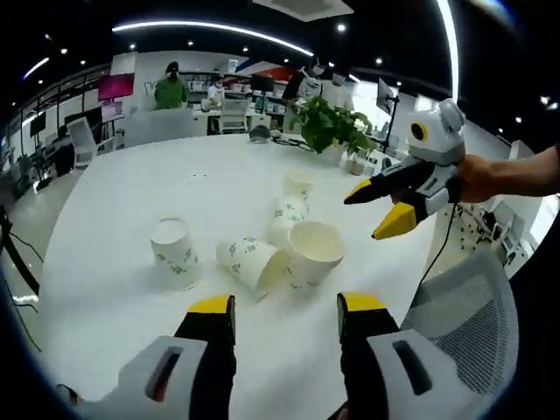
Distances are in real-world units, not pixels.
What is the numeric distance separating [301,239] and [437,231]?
3.08 meters

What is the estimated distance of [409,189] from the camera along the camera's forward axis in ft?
0.74

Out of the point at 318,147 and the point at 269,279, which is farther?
the point at 318,147

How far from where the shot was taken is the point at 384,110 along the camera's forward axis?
5.423 ft

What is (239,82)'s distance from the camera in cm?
437.2

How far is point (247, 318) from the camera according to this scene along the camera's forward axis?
20.4cm

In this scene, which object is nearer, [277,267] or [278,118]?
[277,267]

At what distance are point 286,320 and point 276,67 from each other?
6.34 m

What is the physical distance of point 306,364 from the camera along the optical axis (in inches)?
6.32

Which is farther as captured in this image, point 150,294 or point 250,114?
point 250,114

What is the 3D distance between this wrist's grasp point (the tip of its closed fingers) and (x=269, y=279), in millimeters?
114

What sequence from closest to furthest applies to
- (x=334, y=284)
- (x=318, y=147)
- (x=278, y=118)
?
(x=334, y=284)
(x=318, y=147)
(x=278, y=118)

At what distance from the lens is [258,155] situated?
77.1cm

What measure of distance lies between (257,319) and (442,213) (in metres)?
4.26

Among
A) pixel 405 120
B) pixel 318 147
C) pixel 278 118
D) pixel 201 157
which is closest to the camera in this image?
pixel 405 120

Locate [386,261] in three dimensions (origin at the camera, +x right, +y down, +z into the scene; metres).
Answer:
(0.215, 0.108, 0.336)

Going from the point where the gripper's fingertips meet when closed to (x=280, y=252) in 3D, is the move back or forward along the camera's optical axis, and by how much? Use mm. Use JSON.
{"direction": "forward", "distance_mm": 105}

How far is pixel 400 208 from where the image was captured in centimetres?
15.8

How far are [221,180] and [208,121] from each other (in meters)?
2.76

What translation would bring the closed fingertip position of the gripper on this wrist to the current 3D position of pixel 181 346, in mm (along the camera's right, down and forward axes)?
(-38, 3, -75)

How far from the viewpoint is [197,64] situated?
3.34 meters

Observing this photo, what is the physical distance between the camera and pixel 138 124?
705 millimetres

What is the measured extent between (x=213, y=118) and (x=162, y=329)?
314.2cm

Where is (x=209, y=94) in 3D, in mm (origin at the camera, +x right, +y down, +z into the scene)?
(-1658, -2571, 3281)

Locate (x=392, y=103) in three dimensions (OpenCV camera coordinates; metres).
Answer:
(1.338, -1.311, 1.718)

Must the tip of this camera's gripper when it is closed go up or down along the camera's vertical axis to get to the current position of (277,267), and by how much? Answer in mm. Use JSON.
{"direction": "down", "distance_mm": 25}

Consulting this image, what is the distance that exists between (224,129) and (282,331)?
3065 mm
